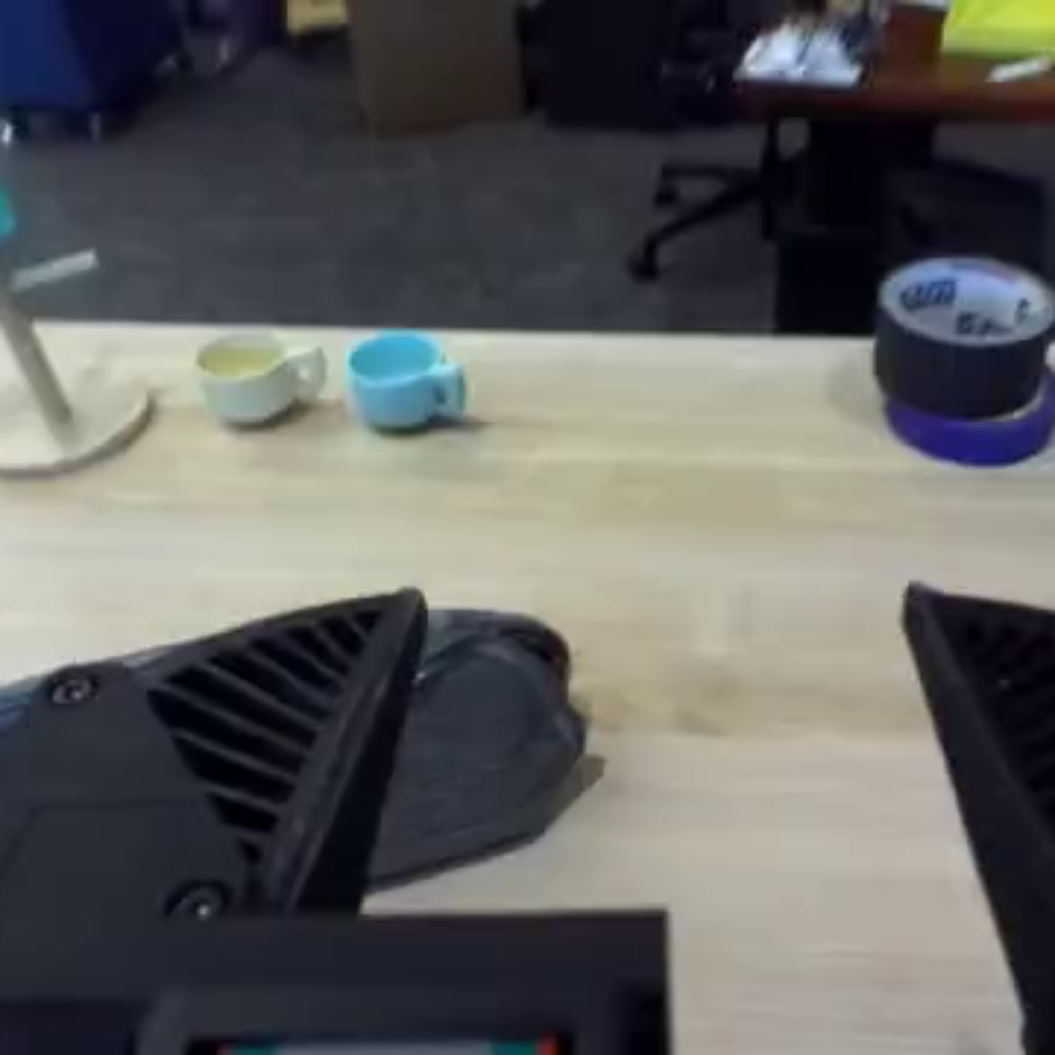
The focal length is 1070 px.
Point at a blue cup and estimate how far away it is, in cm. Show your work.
Position in the image: (408, 382)
Edge pixels: (350, 382), (464, 382)
Apparent size = 464 − 350 = 114 px
Real size ≈ 6.3 cm
Distance = focal length × real size ÷ apparent size = 1070 × 6.3 ÷ 114 = 59.1 cm
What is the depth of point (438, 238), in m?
2.71
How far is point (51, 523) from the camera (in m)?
0.57
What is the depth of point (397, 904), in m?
0.40
